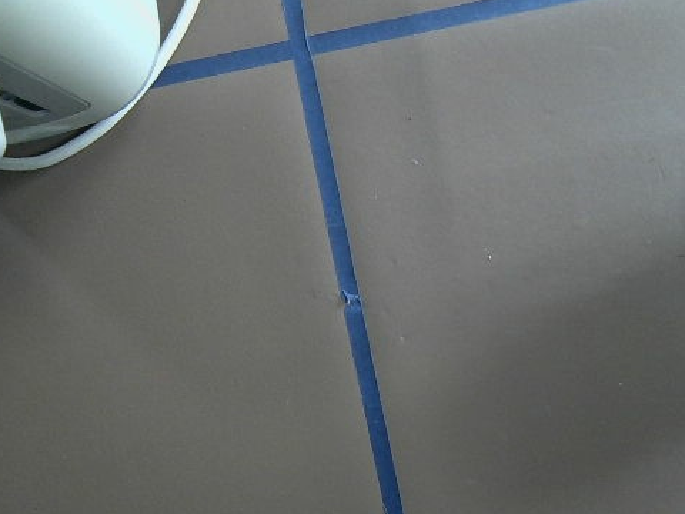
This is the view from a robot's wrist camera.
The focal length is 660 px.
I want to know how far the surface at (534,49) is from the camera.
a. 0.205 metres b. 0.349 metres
b. 0.349 metres
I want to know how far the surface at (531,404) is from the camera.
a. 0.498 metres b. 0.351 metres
b. 0.351 metres
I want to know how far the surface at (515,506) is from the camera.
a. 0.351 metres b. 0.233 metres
a. 0.351 metres
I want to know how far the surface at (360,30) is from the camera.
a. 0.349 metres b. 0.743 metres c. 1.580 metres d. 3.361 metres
a. 0.349 metres
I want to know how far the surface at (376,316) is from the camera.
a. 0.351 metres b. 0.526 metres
a. 0.351 metres
